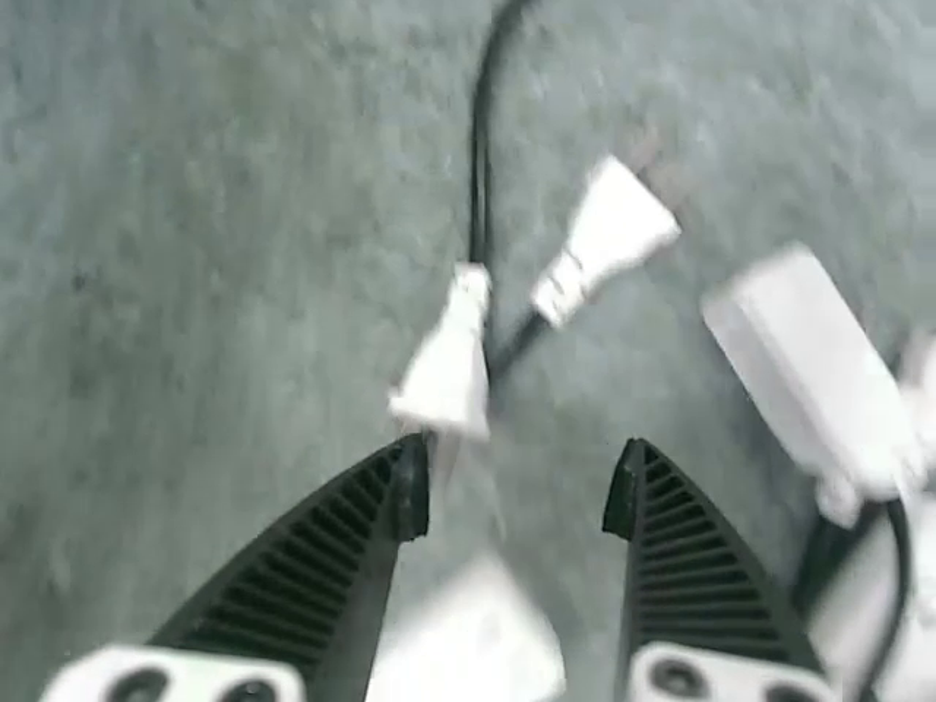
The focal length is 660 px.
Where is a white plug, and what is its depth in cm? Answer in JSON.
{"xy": [622, 223], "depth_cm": 17.6}
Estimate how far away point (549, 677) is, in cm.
16.2
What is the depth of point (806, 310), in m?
0.158
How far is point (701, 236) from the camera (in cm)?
18.1
